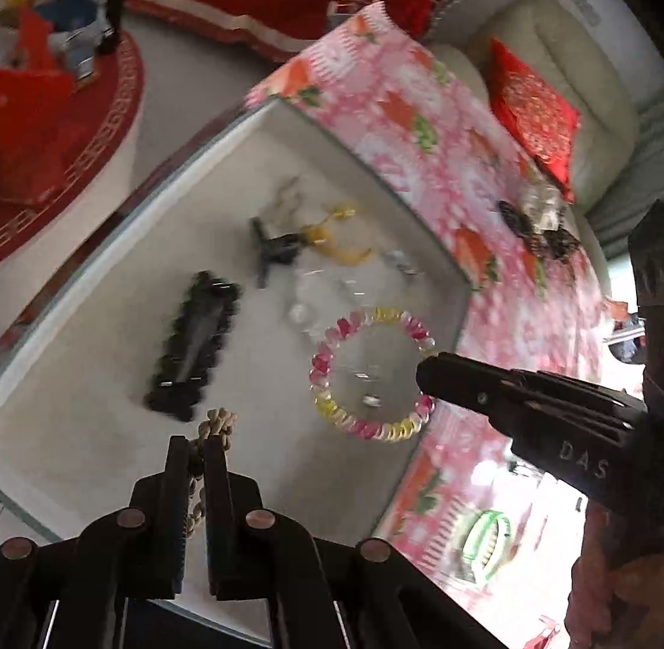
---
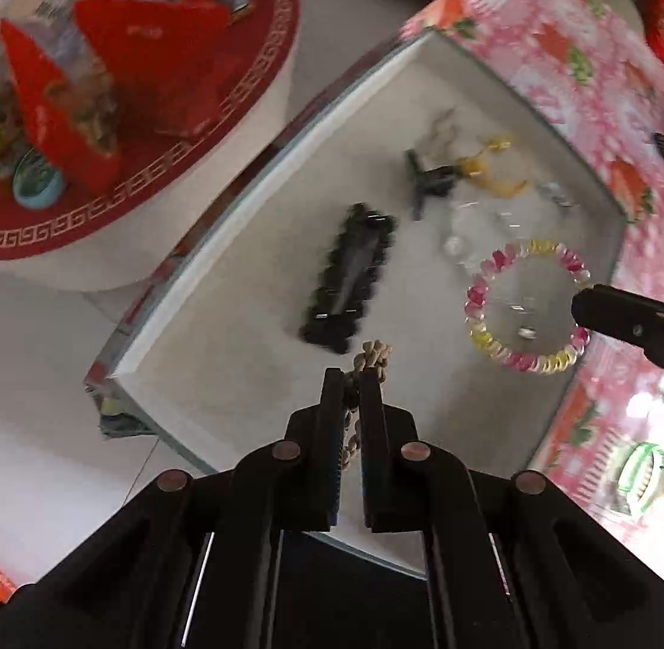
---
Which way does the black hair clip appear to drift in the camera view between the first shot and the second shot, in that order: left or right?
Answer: right
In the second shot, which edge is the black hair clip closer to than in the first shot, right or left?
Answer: right
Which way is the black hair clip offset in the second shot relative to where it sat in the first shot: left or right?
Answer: right
